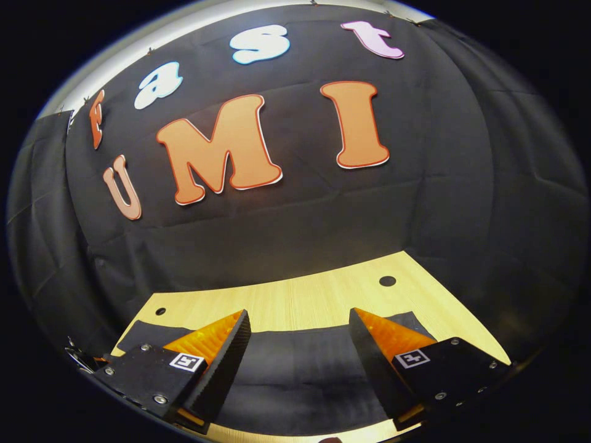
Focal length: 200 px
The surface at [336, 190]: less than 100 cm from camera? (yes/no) Yes
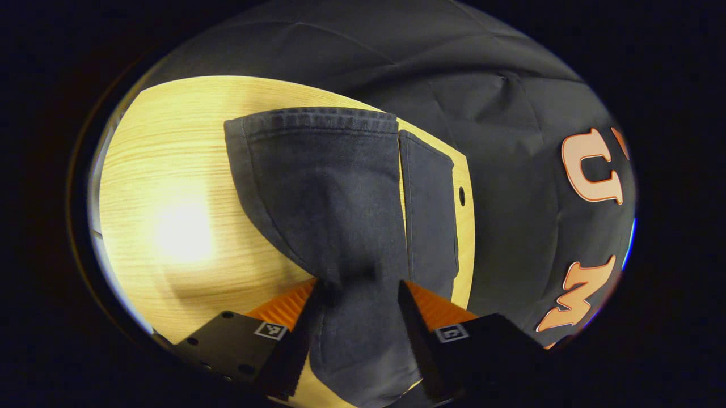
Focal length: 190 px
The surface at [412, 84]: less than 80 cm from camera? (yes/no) Yes
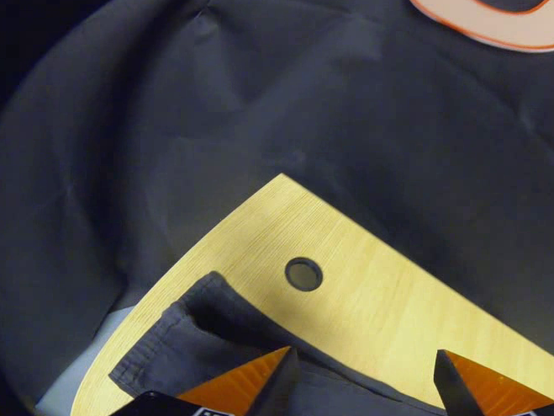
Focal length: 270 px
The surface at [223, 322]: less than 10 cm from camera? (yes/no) No
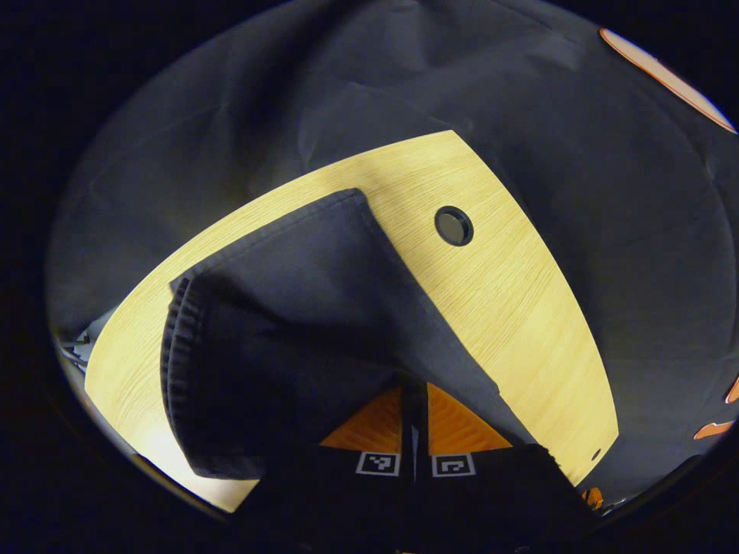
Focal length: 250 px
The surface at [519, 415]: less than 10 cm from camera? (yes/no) No
